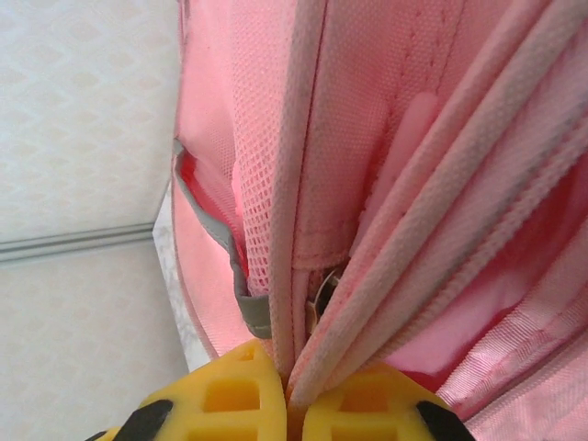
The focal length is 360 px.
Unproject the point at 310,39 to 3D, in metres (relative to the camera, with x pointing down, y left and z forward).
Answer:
(-0.034, -0.003, 0.066)

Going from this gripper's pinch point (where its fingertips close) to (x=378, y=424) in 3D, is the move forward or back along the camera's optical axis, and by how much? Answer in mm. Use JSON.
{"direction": "back", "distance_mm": 36}

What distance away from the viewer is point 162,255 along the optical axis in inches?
28.27

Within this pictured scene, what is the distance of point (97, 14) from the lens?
1.085ft

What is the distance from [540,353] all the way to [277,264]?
0.089 m

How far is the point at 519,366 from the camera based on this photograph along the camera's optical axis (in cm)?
11.2

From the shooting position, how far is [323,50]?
0.217 feet

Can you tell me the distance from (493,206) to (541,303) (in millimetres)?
60

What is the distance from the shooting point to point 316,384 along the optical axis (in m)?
0.067

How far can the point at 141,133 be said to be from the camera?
51.5 cm

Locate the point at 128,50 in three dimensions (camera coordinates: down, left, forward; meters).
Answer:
(-0.182, 0.175, 0.380)

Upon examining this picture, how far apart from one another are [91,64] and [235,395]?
417mm

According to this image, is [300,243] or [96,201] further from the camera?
[96,201]

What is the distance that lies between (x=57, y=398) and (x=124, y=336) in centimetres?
14.0

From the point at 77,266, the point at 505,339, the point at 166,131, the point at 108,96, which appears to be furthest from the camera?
the point at 77,266

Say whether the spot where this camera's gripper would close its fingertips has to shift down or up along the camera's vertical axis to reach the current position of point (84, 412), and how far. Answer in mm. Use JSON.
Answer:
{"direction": "down", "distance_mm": 294}

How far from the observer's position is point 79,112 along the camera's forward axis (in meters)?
0.431

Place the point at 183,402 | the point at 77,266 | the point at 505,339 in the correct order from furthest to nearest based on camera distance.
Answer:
the point at 77,266, the point at 505,339, the point at 183,402

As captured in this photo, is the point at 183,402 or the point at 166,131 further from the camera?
the point at 166,131

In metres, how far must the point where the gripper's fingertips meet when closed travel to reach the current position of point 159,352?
0.721

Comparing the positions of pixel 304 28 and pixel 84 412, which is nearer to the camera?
pixel 304 28

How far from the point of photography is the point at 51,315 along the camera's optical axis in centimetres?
66.6

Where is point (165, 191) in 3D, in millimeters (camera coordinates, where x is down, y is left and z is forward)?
(-61, 248, 699)

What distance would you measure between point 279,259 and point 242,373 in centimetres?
2.4

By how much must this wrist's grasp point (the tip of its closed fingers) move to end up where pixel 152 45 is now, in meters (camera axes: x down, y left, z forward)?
(-0.226, 0.153, 0.292)

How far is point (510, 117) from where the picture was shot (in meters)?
0.060
